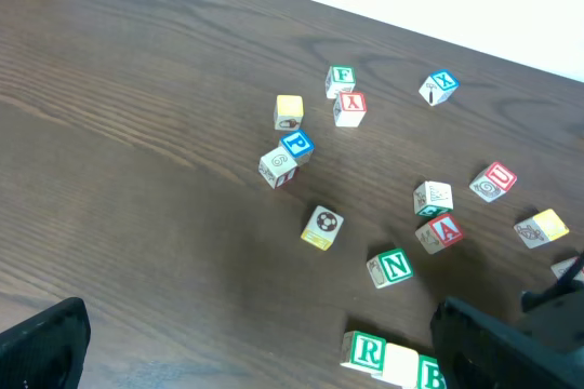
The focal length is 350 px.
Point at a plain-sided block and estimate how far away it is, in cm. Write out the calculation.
Location: (323, 226)
Endpoints: (314, 244), (330, 212)
Span in pixels = sqrt((330 - 314)^2 + (244 - 212)^2) = 36 px
True span ≈ 3.7 cm
Distance = focal length * true span / span in pixels = 350 * 3.7 / 36 = 36.0 cm
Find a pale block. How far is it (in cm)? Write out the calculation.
Location: (278, 165)
Endpoints: (267, 154), (288, 180)
Span in pixels = sqrt((288 - 267)^2 + (180 - 154)^2) = 33 px
True span ≈ 3.7 cm
Distance = focal length * true span / span in pixels = 350 * 3.7 / 33 = 39.2 cm
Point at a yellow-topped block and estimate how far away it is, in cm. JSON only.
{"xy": [554, 228], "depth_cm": 37.6}
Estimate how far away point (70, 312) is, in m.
0.088
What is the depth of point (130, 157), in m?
0.404
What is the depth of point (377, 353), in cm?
30.7
